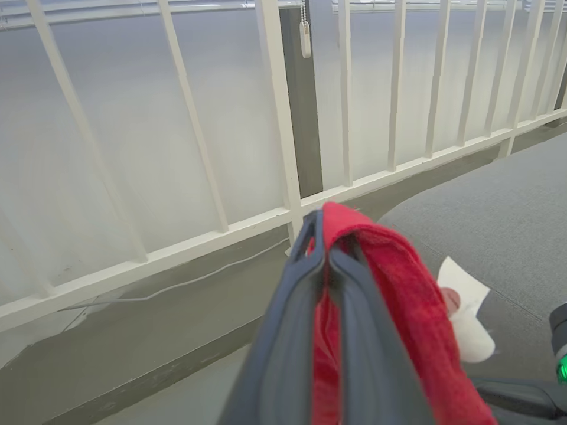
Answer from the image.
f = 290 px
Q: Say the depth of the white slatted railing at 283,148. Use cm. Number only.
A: 74.2
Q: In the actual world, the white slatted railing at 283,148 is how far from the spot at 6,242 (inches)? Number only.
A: 23.1
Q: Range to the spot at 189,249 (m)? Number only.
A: 0.741
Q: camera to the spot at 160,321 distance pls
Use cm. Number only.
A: 79.4
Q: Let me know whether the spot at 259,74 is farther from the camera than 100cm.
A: No.
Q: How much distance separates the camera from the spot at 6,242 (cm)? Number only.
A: 56.9
